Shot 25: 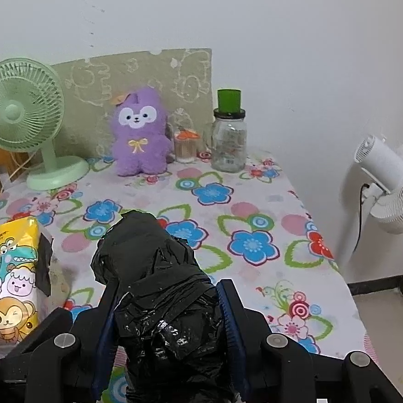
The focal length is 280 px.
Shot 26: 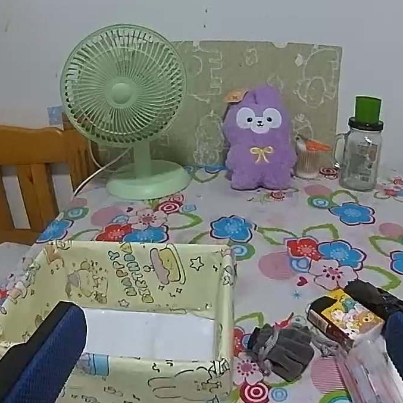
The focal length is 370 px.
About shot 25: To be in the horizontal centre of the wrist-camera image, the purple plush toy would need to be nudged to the right.
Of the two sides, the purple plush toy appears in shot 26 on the right.
